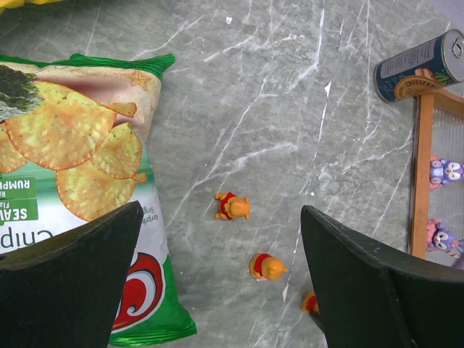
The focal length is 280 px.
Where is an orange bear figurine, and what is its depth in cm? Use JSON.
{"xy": [234, 206], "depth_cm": 30.3}
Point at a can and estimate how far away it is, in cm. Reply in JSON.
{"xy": [429, 67], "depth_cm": 39.3}
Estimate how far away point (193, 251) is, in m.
0.326
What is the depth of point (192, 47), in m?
0.337
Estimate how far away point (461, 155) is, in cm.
57.0
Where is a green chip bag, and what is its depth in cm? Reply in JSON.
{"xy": [76, 115], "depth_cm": 20.3}
